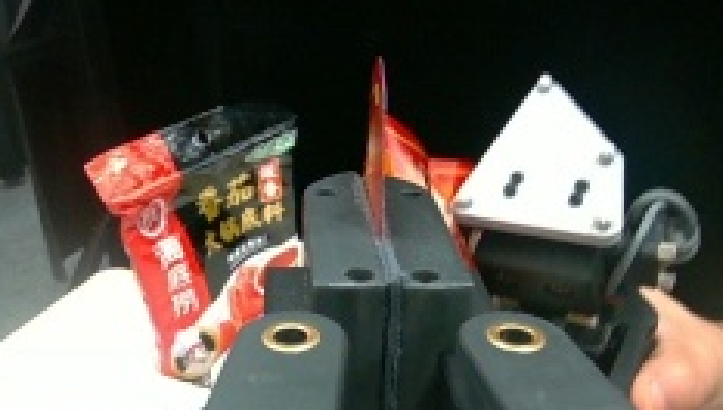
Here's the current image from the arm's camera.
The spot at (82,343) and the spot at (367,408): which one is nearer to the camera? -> I'd say the spot at (367,408).
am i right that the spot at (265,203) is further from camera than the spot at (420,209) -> yes
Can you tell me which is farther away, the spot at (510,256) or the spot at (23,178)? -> The spot at (23,178), by depth.
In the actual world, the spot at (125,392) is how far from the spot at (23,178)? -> ~2.421m
